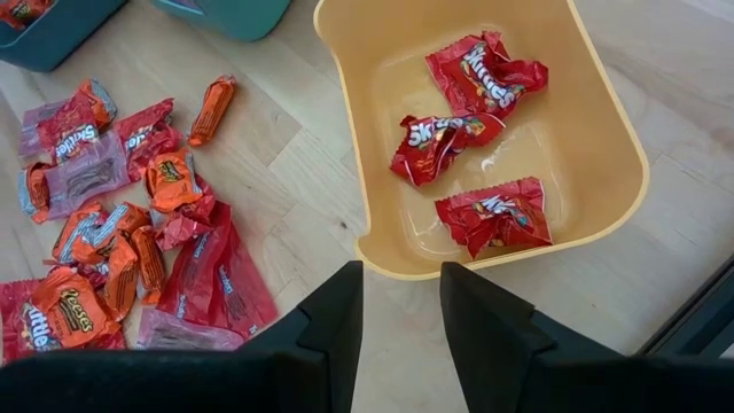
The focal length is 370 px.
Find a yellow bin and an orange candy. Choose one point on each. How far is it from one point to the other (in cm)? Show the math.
Yellow bin: at (567, 143), depth: about 23.5 cm
Orange candy: at (220, 92), depth: about 34.0 cm
Offset across the image: about 27.3 cm
Depth offset = 34.0 - 23.5 = 10.5 cm
Distance = sqrt(offset across the image^2 + depth offset^2) = sqrt(27.3^2 + 10.5^2) = 29.2 cm
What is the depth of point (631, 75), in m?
0.248
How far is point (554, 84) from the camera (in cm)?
23.2
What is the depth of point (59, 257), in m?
0.344
